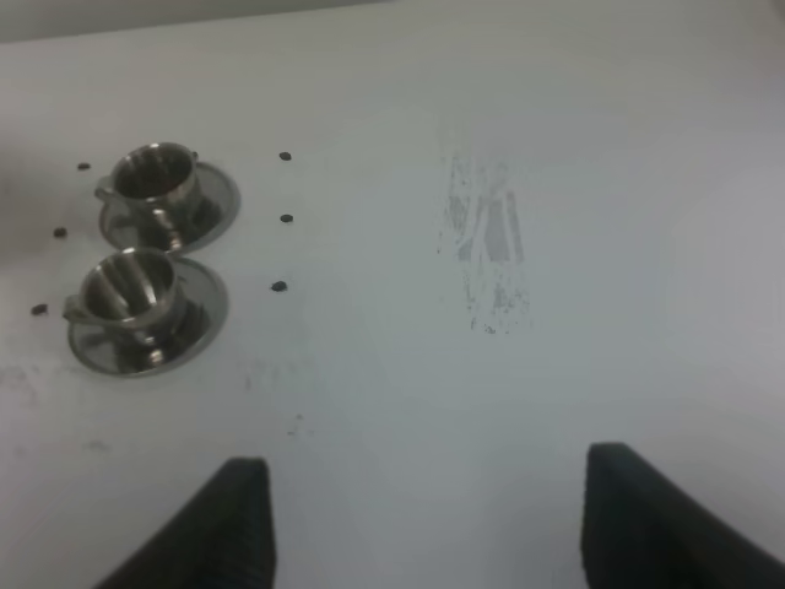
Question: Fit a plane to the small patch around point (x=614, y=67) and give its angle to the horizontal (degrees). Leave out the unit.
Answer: 0

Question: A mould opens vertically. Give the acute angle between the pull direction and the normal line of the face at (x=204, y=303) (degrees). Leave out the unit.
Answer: 30

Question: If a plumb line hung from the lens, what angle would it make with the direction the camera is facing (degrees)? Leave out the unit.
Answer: 40

